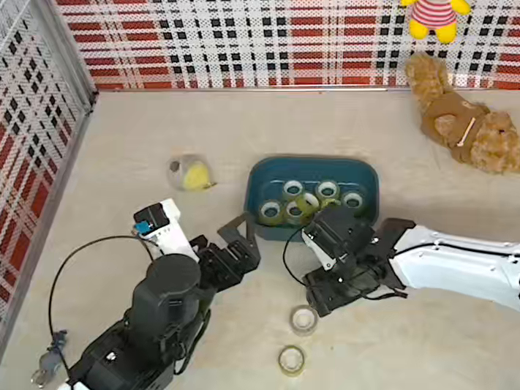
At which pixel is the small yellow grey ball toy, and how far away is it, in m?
(194, 173), 1.028 m
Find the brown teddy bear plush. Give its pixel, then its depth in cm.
(477, 136), 104.3 cm
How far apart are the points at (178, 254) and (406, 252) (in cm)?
25.9
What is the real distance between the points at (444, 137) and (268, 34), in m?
0.452
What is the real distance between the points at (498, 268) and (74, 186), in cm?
87.2
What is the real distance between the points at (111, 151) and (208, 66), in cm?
29.2
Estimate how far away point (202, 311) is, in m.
0.638
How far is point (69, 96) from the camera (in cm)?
122.8
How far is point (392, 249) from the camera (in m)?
0.640
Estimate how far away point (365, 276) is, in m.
0.651
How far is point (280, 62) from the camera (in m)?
1.249
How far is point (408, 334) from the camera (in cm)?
88.5
